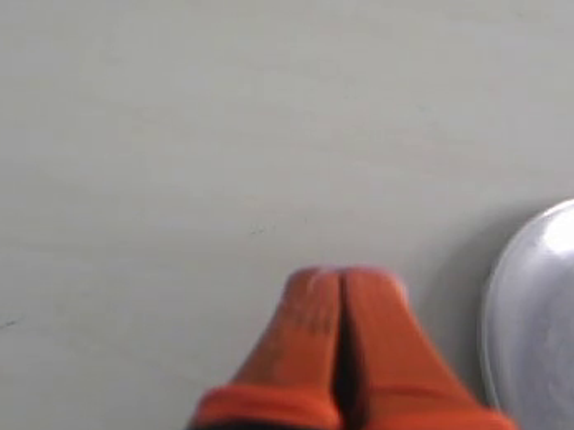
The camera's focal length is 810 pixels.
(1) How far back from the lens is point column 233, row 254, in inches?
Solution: 14.7 in
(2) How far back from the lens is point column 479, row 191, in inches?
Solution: 16.9 in
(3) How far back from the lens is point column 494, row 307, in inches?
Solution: 13.8 in
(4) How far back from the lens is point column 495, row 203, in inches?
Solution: 16.7 in
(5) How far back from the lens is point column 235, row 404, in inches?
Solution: 3.3 in
